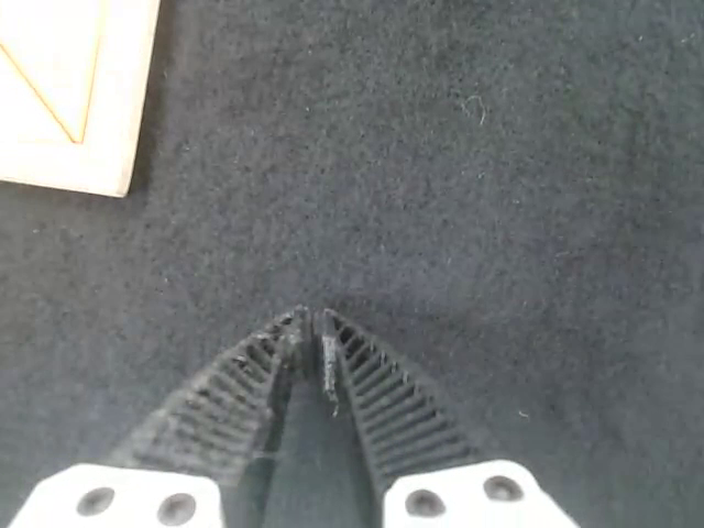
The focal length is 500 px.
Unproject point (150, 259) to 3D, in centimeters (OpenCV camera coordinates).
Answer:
(-5.5, 0.1, 14.2)

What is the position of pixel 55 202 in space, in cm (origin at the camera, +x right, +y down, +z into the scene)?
(-8.0, -1.5, 13.9)

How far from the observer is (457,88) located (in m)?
0.148

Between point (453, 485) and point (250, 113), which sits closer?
point (453, 485)

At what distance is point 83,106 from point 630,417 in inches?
6.95

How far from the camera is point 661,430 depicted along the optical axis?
0.489ft

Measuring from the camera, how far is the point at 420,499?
3.02 inches

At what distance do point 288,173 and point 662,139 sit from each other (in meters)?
0.114

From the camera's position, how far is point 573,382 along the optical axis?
14.3 cm

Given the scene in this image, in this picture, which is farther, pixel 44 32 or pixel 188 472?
pixel 44 32

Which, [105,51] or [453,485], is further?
[105,51]

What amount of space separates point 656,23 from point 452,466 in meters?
0.148

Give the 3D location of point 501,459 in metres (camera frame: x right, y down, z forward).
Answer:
(0.026, 0.034, 0.085)

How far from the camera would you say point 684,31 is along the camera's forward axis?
0.153 metres

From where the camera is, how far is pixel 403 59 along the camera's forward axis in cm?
14.7

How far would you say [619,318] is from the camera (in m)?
0.151

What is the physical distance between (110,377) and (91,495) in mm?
65

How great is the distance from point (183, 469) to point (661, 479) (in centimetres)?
14.0

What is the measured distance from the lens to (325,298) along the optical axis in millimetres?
139

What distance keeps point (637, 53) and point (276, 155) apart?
0.114m

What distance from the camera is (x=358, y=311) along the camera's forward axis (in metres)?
0.139
